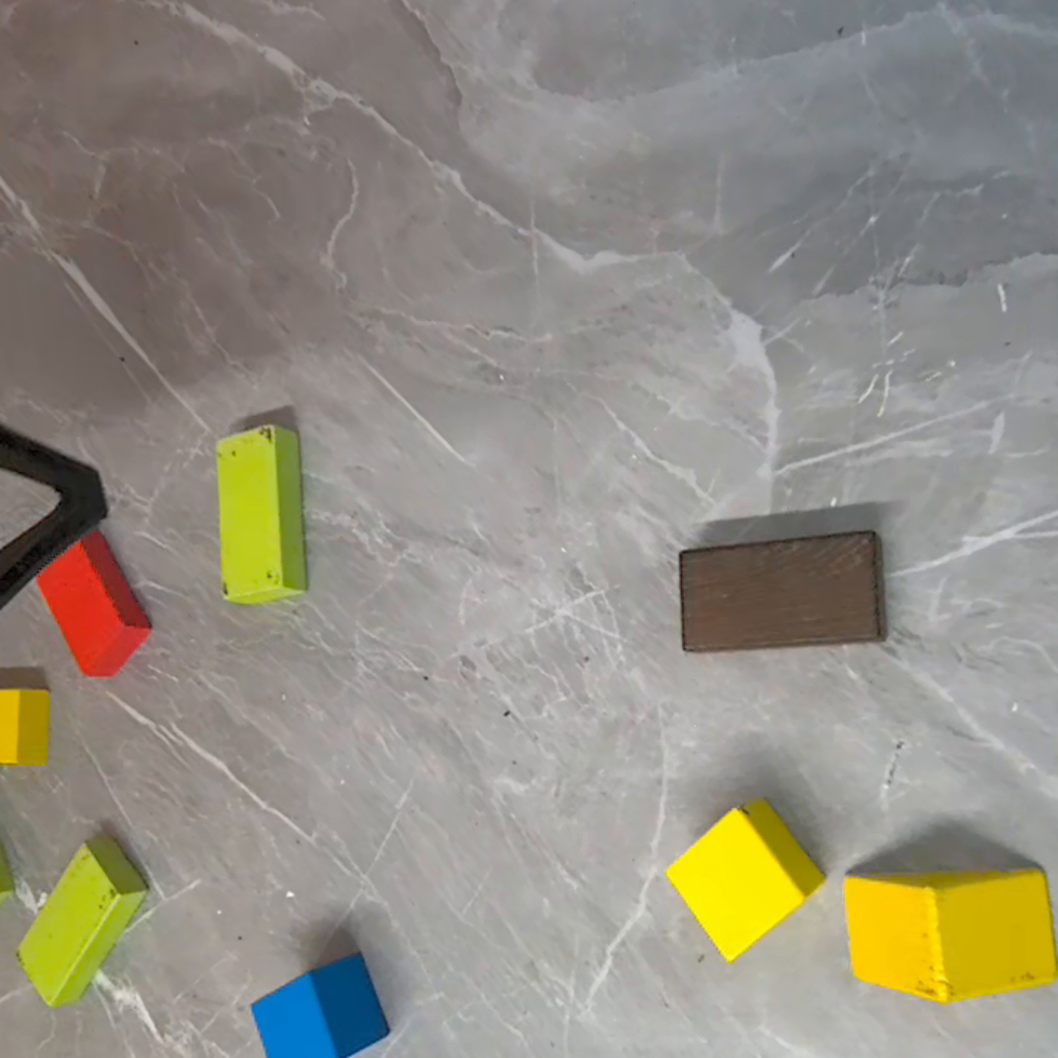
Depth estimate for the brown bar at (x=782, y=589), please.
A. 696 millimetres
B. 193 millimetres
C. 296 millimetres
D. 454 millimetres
C. 296 millimetres
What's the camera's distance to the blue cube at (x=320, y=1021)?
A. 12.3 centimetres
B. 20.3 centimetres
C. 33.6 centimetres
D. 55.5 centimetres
C. 33.6 centimetres
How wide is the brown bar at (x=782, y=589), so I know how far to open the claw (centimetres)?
3.1 centimetres
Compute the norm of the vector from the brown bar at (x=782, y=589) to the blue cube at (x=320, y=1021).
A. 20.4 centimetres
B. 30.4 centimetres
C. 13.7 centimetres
A. 20.4 centimetres
